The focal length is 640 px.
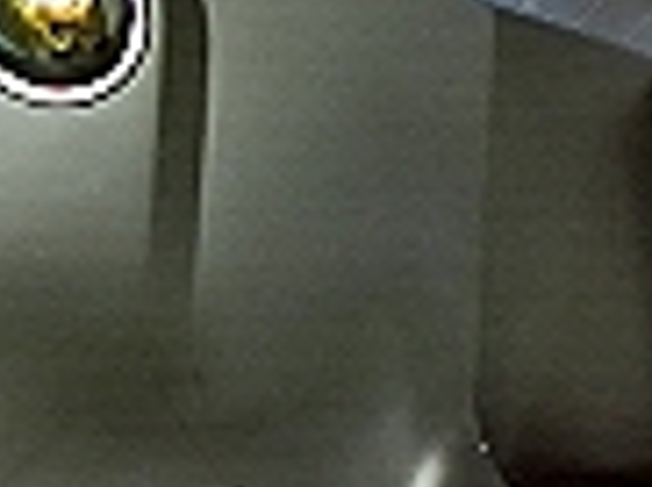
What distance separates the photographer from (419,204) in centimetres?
24.9

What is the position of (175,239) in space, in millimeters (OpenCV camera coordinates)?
(-47, -1, 200)

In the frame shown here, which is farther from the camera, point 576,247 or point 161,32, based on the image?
point 576,247

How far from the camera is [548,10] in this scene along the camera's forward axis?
0.65 metres

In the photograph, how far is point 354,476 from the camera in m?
0.23

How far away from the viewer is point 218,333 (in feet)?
0.68

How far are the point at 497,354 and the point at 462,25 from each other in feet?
0.49

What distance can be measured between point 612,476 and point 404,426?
0.532 feet

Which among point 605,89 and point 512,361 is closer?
point 512,361

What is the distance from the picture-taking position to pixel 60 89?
17.9 cm

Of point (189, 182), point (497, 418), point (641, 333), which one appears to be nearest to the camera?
point (189, 182)

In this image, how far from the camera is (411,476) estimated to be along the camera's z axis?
0.24 m

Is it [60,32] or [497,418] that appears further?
[497,418]

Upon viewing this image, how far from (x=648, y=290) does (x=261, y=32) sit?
266mm

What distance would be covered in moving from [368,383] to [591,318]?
0.16m

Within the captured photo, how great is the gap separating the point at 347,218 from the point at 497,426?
13.9 centimetres

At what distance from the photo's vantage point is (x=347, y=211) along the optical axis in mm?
233

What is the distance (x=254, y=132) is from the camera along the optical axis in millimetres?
215

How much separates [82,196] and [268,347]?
0.08 metres

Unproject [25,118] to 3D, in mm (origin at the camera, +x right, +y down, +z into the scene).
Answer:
(-83, -35, 178)

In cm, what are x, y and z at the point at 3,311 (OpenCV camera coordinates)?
(-9.0, 1.9, 17.5)

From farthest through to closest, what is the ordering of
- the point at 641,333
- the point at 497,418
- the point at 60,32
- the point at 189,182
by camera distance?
the point at 641,333 > the point at 497,418 > the point at 189,182 > the point at 60,32

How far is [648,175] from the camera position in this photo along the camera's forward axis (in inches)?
14.80
